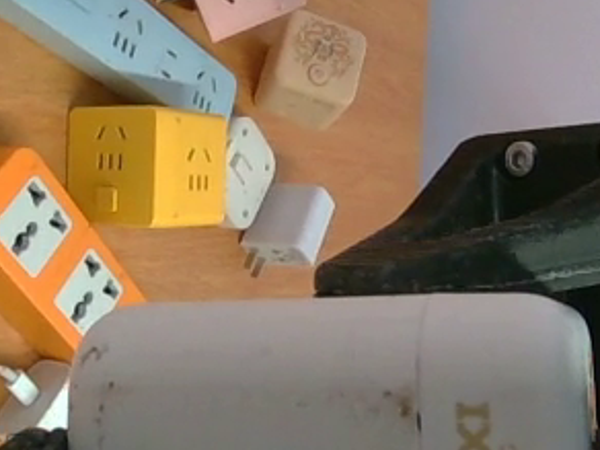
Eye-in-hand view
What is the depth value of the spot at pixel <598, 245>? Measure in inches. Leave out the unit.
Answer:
4.5
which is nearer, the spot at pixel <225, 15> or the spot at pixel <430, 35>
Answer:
spot at pixel <225, 15>
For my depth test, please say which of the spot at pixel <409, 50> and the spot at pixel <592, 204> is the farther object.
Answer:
spot at pixel <409, 50>
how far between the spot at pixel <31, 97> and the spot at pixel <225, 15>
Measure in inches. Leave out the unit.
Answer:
4.6
